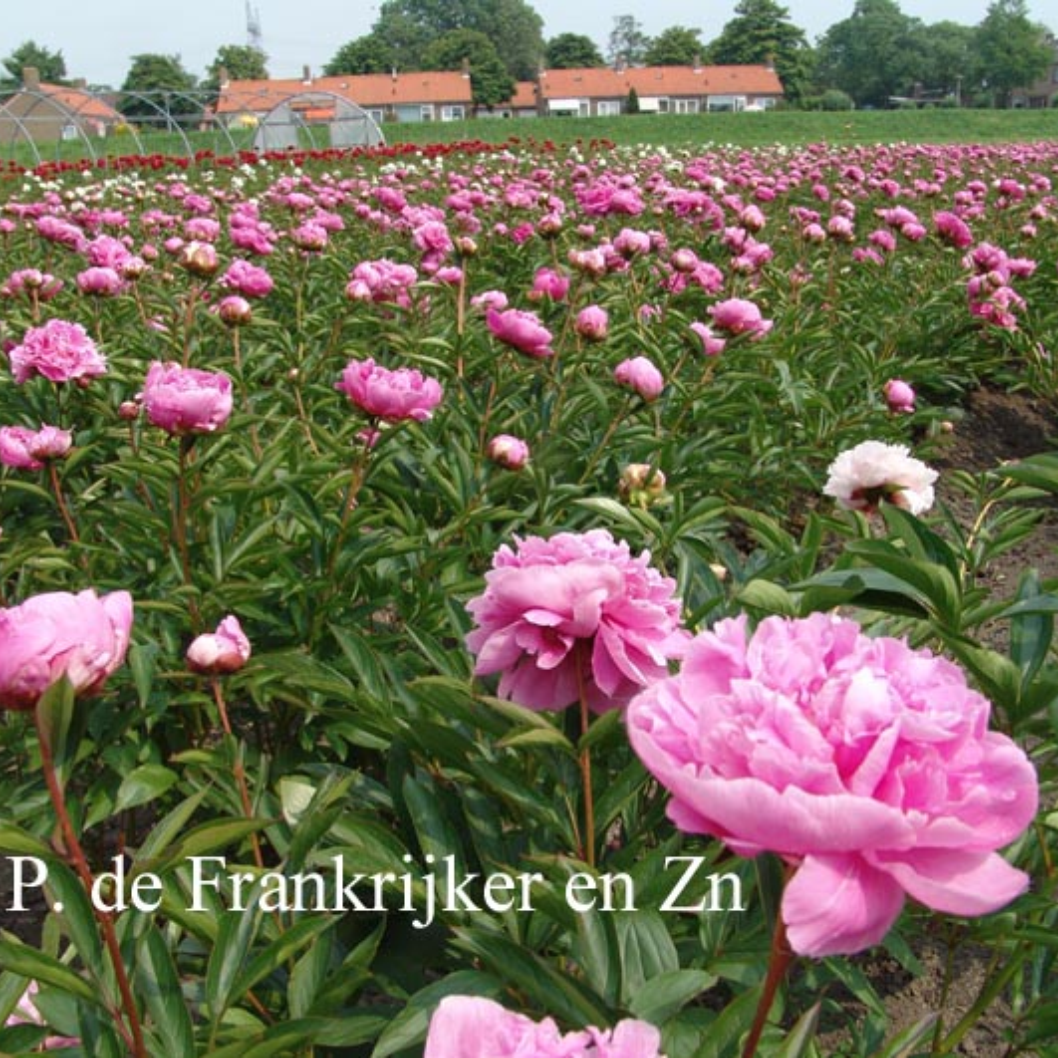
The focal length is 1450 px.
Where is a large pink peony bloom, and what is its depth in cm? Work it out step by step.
Pixel: (841, 774)
Edge pixels: (662, 682), (1025, 877)
Apparent size = √((1025 − 662)² + (877 − 682)²) = 412 px
Actual size ≈ 15.5 cm
Distance from the camera = focal length × actual size / apparent size = 1450 × 15.5 / 412 = 54.6 cm
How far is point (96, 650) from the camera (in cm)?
54.9
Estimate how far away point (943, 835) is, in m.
0.544
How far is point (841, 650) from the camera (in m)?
0.546
